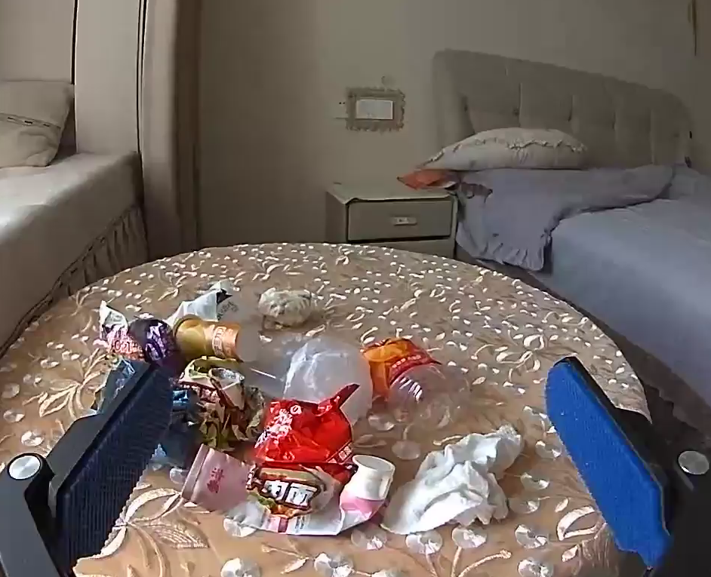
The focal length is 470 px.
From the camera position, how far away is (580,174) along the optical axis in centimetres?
173.6

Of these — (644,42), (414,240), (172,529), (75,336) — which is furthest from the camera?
(644,42)

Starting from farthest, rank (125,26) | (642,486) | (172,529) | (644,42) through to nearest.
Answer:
(644,42), (125,26), (172,529), (642,486)

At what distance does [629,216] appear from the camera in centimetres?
134.6

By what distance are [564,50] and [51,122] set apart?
2.39m

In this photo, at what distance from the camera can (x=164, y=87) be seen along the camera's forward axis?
3.855 feet

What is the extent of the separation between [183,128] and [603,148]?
2075 mm

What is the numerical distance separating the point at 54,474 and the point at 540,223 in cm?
143.2

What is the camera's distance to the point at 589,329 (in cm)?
57.0

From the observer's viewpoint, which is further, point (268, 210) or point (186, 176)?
point (268, 210)

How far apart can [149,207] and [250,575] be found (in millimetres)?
1258

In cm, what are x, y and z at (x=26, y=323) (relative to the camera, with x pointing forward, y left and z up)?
(53.7, 46.3, -6.3)

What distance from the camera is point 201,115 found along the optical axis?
5.770 feet

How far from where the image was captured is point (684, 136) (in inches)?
90.83

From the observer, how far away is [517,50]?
1992 millimetres

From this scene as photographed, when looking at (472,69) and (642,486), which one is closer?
(642,486)

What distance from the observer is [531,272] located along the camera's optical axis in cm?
139.8

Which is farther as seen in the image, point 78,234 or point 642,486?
point 78,234

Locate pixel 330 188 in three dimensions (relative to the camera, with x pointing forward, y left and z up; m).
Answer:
(1.947, 0.105, 0.426)

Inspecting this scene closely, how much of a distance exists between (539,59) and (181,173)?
1823mm

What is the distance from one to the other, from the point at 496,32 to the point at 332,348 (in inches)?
83.73

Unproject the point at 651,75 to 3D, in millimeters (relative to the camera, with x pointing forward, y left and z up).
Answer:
(2225, -1852, 1272)

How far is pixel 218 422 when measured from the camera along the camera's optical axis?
13.81 inches
